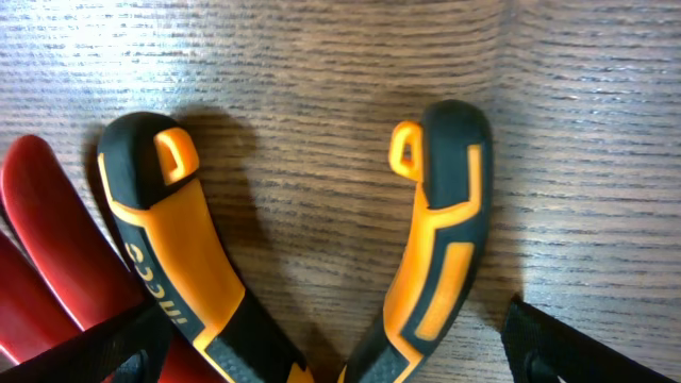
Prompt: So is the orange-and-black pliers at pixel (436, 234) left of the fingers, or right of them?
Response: Right

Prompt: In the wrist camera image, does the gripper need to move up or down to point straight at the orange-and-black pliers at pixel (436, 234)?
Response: Up

